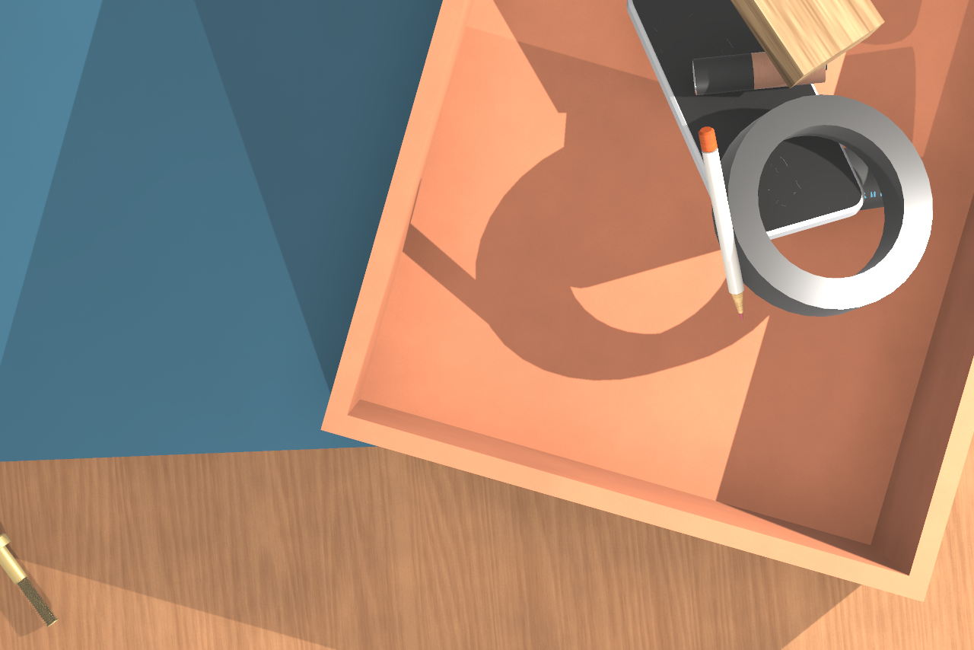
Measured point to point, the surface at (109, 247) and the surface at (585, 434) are 0.27m apart.
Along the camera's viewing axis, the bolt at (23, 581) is 1.27m out.
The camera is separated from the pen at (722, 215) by 1.15m.
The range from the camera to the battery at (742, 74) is 1.20m.
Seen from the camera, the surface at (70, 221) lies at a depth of 1.27m.
